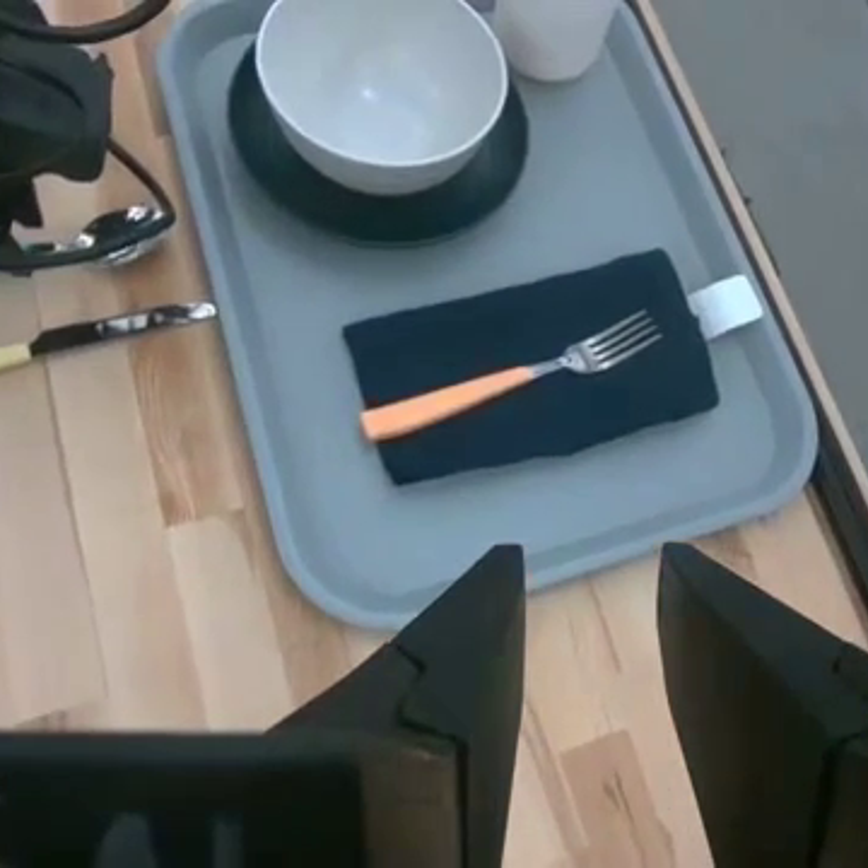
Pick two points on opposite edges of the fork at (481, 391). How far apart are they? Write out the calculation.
Real size ≈ 20.6 cm
Opposite edges: (367, 434), (657, 328)
Apparent size = √((657 − 367)² + (434 − 328)²) = 309 px
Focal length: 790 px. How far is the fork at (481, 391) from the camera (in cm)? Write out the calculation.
Distance from the camera = focal length × real size ÷ apparent size = 790 × 20.6 ÷ 309 = 52.7 cm
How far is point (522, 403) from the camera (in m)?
0.496
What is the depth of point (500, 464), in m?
0.479
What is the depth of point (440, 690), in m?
0.065
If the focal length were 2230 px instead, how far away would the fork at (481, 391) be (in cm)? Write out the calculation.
Distance from the camera = focal length × real size ÷ apparent size = 2230 × 20.6 ÷ 309 = 148.7 cm
